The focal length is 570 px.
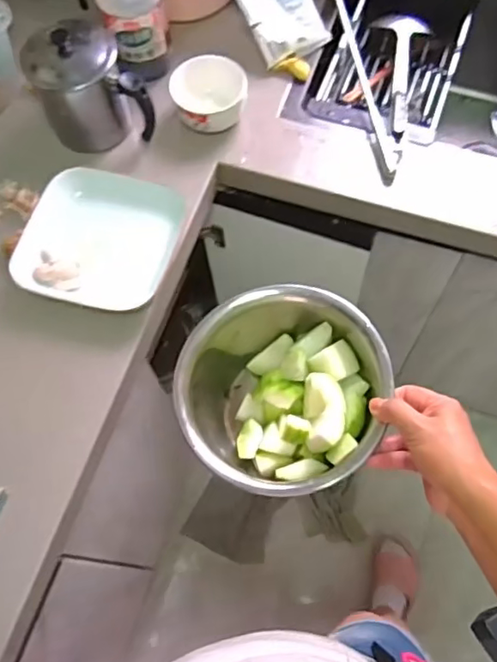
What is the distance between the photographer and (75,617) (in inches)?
31.44

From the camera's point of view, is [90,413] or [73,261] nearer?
[90,413]

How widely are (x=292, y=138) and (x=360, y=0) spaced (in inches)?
13.21

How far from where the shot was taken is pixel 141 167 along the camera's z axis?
0.894m

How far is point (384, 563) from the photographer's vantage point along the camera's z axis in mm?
1278

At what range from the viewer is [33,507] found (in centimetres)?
65.1

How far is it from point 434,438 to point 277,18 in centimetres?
70.8

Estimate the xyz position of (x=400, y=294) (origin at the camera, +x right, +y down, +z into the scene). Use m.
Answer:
(0.282, -0.062, 1.045)

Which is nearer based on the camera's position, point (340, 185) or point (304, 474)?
point (304, 474)

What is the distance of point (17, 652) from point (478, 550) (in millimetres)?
519

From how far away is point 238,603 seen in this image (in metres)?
1.288

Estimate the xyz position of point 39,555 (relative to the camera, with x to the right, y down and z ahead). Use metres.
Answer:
(-0.231, 0.252, 0.628)

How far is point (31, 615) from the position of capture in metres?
0.630

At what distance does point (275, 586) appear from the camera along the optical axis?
1.320 metres

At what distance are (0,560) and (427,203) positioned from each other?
2.314 feet

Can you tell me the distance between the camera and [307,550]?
4.340ft

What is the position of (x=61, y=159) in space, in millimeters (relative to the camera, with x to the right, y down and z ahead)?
(-267, -243, 881)

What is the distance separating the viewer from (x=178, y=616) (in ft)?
3.904

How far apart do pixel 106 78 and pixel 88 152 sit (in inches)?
4.65

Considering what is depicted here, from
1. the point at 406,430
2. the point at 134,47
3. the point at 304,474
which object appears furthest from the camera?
the point at 134,47

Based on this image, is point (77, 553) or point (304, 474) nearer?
point (304, 474)

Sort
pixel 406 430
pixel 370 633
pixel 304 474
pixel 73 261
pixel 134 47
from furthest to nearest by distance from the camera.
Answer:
pixel 134 47 > pixel 73 261 > pixel 370 633 > pixel 304 474 > pixel 406 430

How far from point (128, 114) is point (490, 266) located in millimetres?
579
